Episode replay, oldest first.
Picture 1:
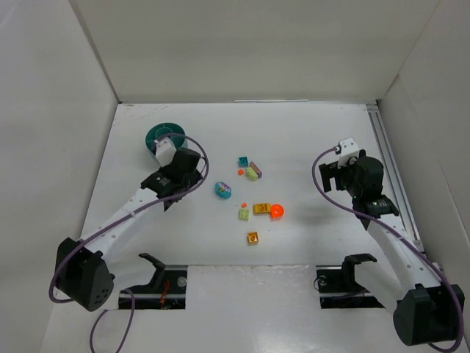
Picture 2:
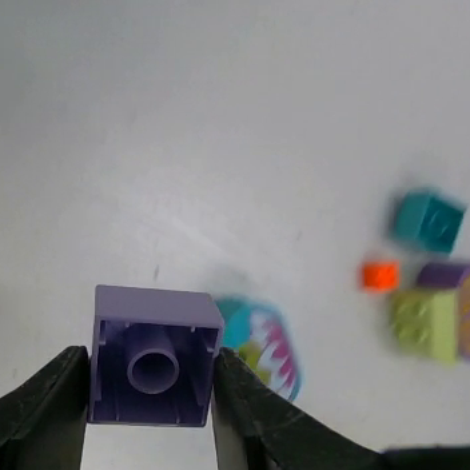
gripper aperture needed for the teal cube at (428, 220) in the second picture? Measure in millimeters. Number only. 39
